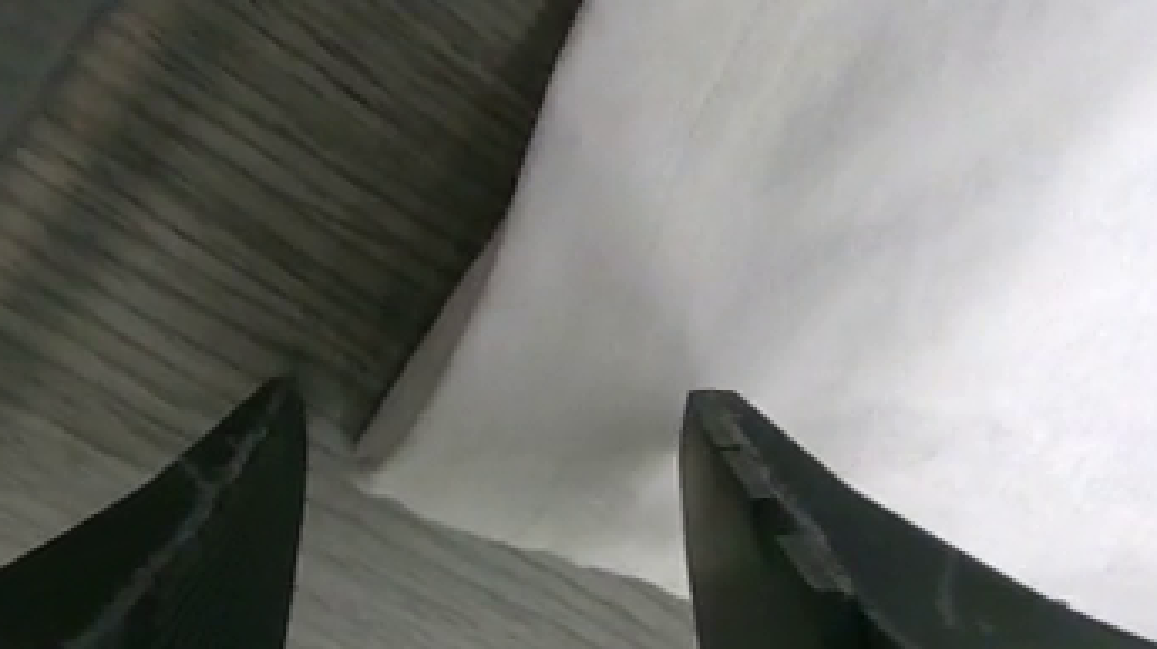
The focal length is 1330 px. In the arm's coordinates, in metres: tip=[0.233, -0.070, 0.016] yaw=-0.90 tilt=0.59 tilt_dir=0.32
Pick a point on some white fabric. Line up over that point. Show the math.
White fabric: at (1077, 102)
Where the gripper would land: (487, 397)
Offset right in the image ≈ 0.073 m
Offset up in the image ≈ 0.033 m
Image right, in the arm's axes = (cos(yaw), sin(yaw)) = (cos(-0.90), sin(-0.90)) = (0.622, -0.783)
Image up, in the arm's axes = (-sin(yaw), cos(yaw)) = (0.783, 0.622)
Move = offset right × image right + offset up × image up = 0.073 × (0.622, -0.783) + 0.033 × (0.783, 0.622) = (0.071, -0.037) m
Goal = tip + move = (0.233, -0.070) + (0.071, -0.037) = (0.304, -0.107) m
Length of the move = √(0.071² + (-0.037)²) = 0.080 m
Lined up already (within 0.02 m)? 0.080 ≥ 0.02, so no
